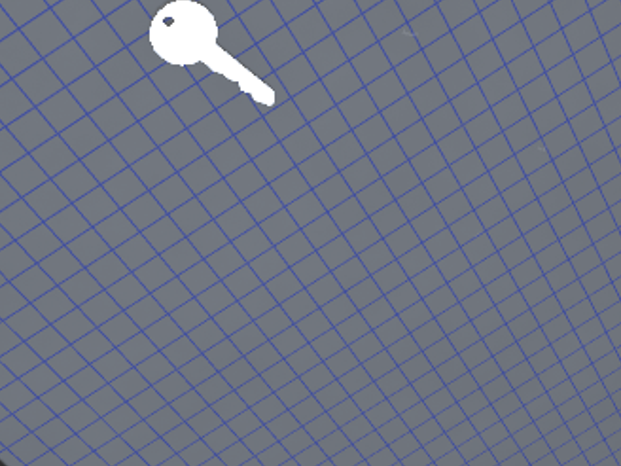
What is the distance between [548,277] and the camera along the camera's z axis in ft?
1.508

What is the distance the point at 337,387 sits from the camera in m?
0.461

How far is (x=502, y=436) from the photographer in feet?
1.654

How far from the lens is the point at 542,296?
46.4cm

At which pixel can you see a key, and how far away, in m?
[199,44], 0.360 m

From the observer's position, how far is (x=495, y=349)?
0.474 metres

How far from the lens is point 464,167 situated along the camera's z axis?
418 millimetres

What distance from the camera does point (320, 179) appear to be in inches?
15.89
